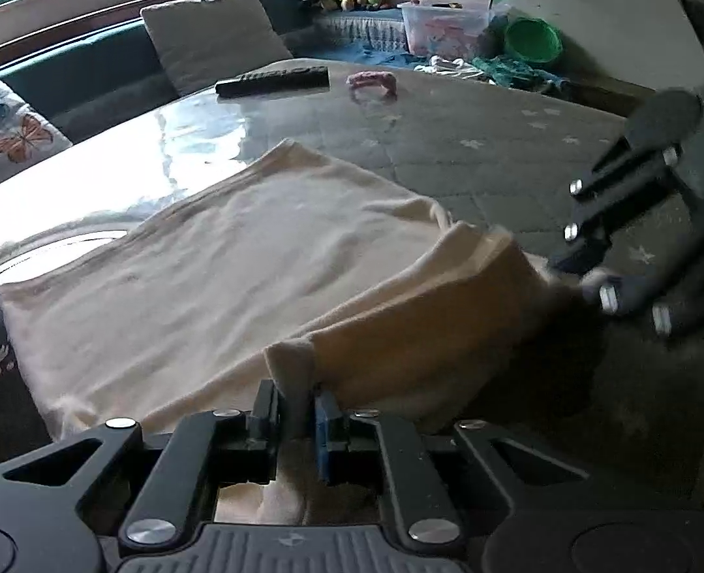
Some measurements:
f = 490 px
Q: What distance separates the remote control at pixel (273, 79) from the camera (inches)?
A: ~25.5 in
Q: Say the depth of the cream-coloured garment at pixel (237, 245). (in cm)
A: ~32.3 cm
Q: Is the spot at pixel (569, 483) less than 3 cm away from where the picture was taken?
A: no
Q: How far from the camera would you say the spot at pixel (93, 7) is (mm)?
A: ~2051 mm
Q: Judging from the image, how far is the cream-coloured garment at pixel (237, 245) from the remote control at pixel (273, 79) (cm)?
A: ~42.3 cm
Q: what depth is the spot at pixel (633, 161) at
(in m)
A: ~0.206 m
